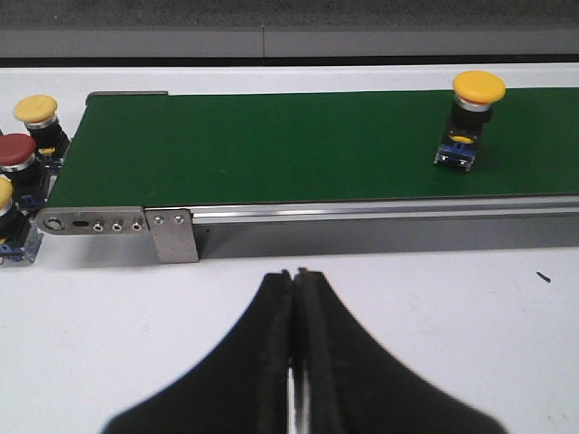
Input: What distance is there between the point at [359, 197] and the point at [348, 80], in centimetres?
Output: 28.5
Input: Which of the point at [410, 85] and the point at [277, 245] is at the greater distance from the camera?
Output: point at [410, 85]
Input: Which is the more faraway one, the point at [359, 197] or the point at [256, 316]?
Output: point at [359, 197]
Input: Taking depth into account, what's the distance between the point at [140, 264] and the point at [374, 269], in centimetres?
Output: 20.3
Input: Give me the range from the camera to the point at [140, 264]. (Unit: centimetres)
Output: 39.9
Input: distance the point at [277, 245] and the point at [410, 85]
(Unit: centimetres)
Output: 30.9
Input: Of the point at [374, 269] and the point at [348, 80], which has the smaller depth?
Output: point at [374, 269]
